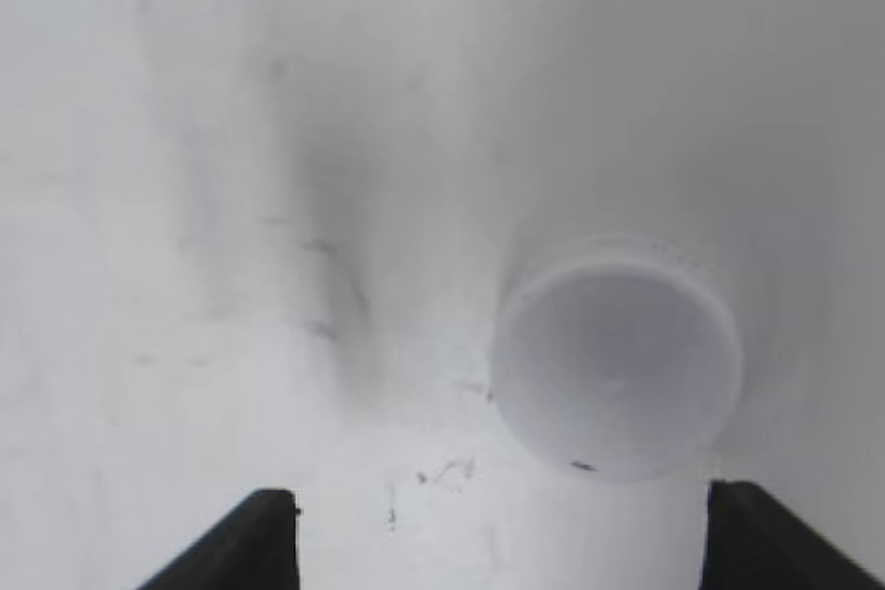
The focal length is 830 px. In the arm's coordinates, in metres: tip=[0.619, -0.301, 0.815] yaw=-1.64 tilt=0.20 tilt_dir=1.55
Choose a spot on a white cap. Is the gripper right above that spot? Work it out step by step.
White cap: pixel (617, 364)
Spot straight below the gripper: (530, 457)
Gap right in the picture ≈ 0.014 m
Gap up in the picture ≈ 0.021 m
Picture right, in the arm's axes = (cos(yaw), sin(yaw)) = (cos(-1.64), sin(-1.64)) = (-0.069, -0.998)
Picture up, in the arm's axes = (-sin(yaw), cos(yaw)) = (0.998, -0.069)
Move = gap right * picture right + gap up * picture up = 0.014 * (-0.069, -0.998) + 0.021 * (0.998, -0.069) = (0.020, -0.015) m
Target = tip + move = (0.619, -0.301) + (0.020, -0.015) = (0.639, -0.316) m
Distance to move = sqrt(0.020^2 + (-0.015)^2) = 0.025 m
Lined up (within 0.02 m)? 0.025 >= 0.02, so no
